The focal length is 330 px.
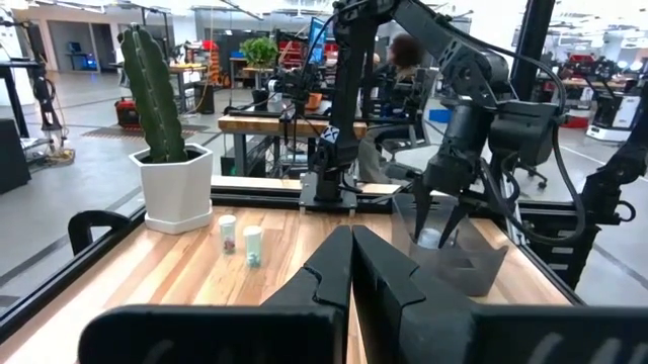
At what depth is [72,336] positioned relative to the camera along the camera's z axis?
38.8 cm

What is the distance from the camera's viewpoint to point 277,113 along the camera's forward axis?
74.88 inches

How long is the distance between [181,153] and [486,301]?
57.0cm

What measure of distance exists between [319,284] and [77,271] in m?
0.57

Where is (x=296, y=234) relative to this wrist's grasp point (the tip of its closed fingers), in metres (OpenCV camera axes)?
(-0.069, 0.078, 0.533)

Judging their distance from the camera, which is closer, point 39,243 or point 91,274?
point 91,274

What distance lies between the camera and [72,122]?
4.75 metres

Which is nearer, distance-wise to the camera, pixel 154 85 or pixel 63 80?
pixel 154 85

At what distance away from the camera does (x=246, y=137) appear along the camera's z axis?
1893 mm

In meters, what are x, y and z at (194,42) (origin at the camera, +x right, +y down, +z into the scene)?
(-1.834, -1.984, 4.553)

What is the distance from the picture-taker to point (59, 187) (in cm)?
286.0

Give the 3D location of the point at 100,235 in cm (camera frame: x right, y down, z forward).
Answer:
(-41.5, 9.3, 59.8)

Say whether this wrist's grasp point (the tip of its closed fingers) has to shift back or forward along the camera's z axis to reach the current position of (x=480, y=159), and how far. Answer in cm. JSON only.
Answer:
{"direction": "forward", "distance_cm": 35.8}

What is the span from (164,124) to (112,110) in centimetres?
570.0

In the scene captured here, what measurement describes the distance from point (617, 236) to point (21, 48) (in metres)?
5.91

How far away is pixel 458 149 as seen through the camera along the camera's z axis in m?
0.47

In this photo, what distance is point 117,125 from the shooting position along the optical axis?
5.03m

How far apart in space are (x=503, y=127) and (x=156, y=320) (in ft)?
1.60

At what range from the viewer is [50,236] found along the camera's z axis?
6.966ft

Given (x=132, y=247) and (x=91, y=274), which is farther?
(x=132, y=247)

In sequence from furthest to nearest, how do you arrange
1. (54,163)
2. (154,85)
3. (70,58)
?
(70,58), (54,163), (154,85)

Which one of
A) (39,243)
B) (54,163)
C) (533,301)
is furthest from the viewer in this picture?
(54,163)

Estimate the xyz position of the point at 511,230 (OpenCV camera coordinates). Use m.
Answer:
(0.377, 0.092, 0.661)

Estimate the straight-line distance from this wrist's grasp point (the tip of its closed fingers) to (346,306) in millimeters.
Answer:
49

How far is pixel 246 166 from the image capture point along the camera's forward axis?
6.114 feet

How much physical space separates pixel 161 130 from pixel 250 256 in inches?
10.75

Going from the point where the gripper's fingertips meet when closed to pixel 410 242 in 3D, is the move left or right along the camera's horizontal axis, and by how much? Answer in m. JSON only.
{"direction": "right", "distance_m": 0.112}
